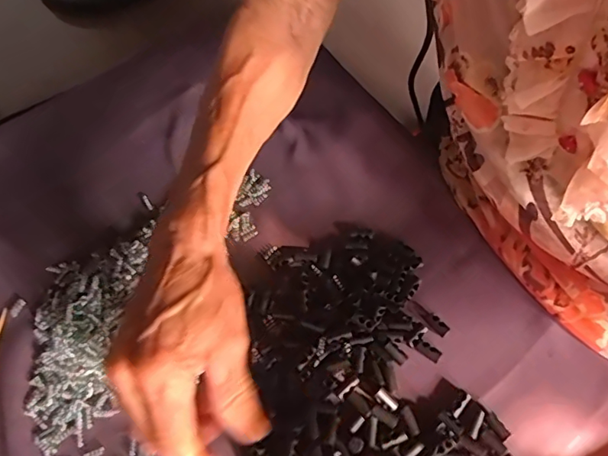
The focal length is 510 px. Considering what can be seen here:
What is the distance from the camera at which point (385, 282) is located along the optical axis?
15.22 inches

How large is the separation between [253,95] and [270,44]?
0.040 meters

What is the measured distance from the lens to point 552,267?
34.5 centimetres

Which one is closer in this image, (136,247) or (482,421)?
(482,421)

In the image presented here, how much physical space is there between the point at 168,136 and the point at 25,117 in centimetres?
14.2

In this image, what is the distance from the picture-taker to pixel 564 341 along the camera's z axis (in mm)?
356

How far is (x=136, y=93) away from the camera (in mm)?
518

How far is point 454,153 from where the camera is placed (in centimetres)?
41.0

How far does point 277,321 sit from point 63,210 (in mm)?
217

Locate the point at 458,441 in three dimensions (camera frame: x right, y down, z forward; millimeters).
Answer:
(100, 137, 332)

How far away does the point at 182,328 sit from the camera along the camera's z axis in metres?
0.268

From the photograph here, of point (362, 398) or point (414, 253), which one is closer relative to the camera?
point (362, 398)

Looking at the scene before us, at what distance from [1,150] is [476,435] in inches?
18.30

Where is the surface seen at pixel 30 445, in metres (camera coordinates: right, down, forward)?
(-0.183, 0.146, 0.381)

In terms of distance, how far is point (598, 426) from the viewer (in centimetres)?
33.0

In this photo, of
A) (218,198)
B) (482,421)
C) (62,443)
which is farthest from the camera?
(62,443)

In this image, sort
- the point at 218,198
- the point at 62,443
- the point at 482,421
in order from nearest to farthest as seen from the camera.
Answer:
the point at 218,198 < the point at 482,421 < the point at 62,443

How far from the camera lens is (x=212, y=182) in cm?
30.8

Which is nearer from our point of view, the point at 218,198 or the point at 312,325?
the point at 218,198

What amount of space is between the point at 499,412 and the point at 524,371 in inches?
1.34

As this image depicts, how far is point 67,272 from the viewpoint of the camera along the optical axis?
0.434m

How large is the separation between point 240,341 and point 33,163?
1.048 feet

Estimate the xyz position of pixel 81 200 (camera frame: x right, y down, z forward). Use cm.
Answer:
(-19.3, -2.6, 46.9)
